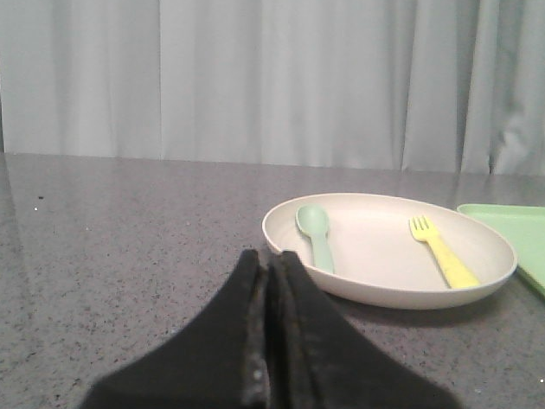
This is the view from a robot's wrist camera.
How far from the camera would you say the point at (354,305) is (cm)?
33.4 centimetres
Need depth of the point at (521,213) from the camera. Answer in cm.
54.0 centimetres
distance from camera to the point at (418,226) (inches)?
18.3 inches
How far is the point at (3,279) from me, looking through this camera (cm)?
35.1 centimetres
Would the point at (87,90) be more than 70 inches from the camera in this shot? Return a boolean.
false
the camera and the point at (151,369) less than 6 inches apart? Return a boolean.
true
